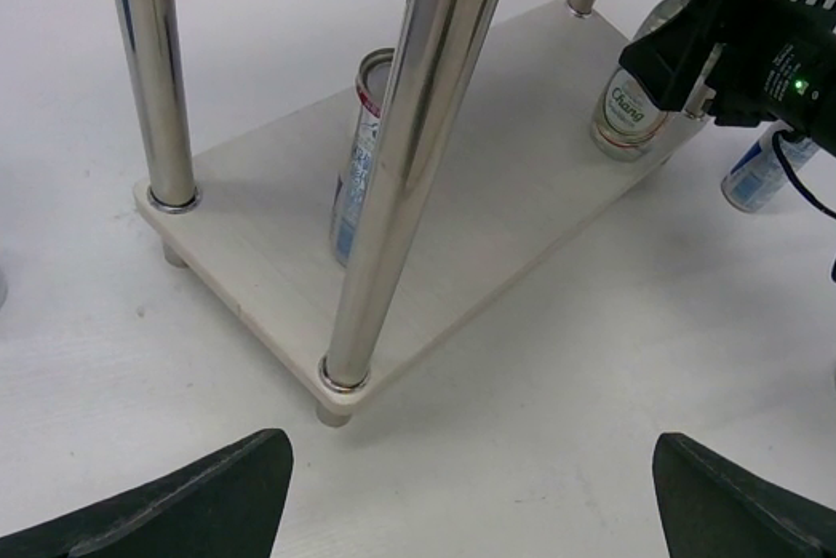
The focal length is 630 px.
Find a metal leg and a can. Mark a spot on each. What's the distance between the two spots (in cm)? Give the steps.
Metal leg: at (144, 0), depth ≈ 26.8 cm
Can: at (376, 66), depth ≈ 30.7 cm
Offset in the image plane ≈ 9.4 cm
Depth offset = 30.7 - 26.8 = 3.9 cm
Total distance = sqrt(offset in the image plane^2 + depth offset^2) = sqrt(9.4^2 + 3.9^2) = 10.2 cm
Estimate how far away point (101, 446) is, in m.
0.372
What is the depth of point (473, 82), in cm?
53.4
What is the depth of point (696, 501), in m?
0.120
